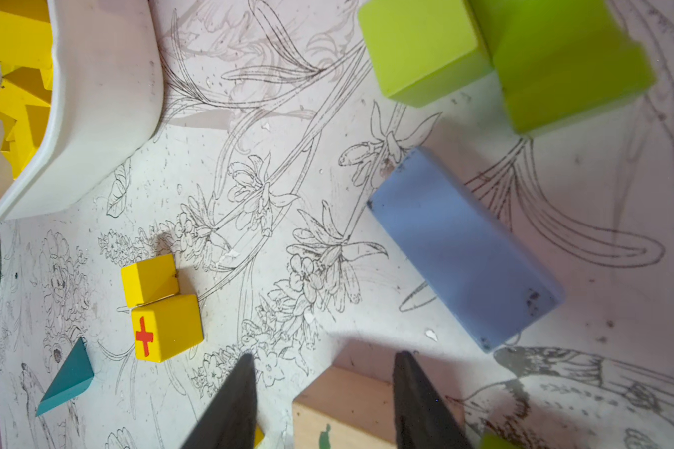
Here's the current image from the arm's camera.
What horizontal direction, left or right, takes the tan block at x=344, y=427 to the cross cube at x=167, y=326 in this picture?
Answer: Left.
What direction should the gripper shift laterally to get farther from the blue block at x=464, y=246?
Answer: Left.
Does sliding the cross cube at x=167, y=326 across to the tan block at x=344, y=427 bring it closer to the camera or take it farther from the camera?
Answer: Closer.
Which way does the cross cube at x=167, y=326 have to go in the picture to reach the blue block at x=464, y=246? Up or down?
Answer: Up.
Does sliding the cross cube at x=167, y=326 across to the blue block at x=464, y=246 bring it closer to the camera or take it farther from the camera?
Answer: Closer.
